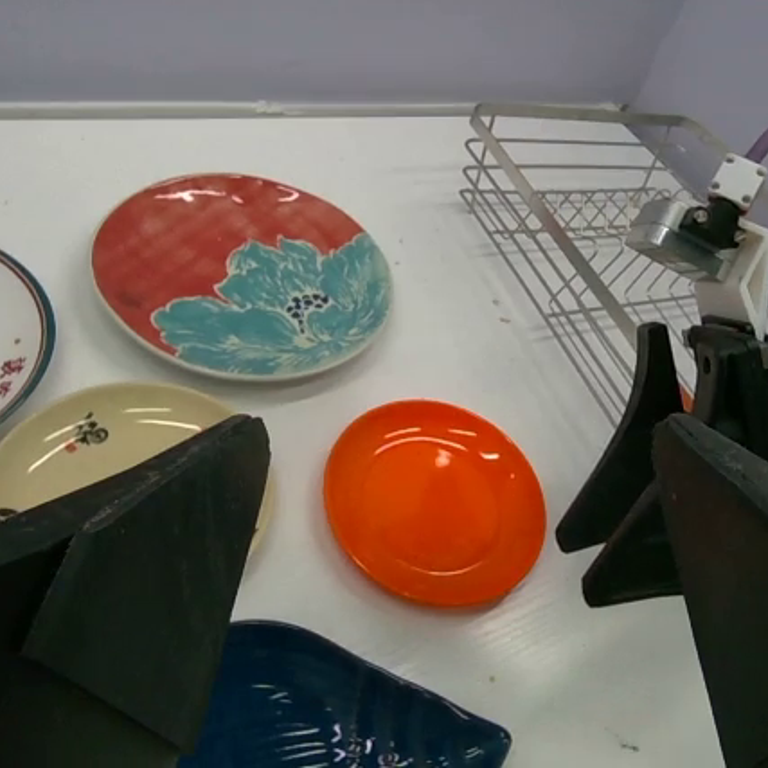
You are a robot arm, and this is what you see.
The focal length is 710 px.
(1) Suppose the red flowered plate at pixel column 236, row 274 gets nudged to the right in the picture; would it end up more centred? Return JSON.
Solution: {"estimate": "yes"}
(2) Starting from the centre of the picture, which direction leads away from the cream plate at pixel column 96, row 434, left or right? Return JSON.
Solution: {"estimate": "right"}
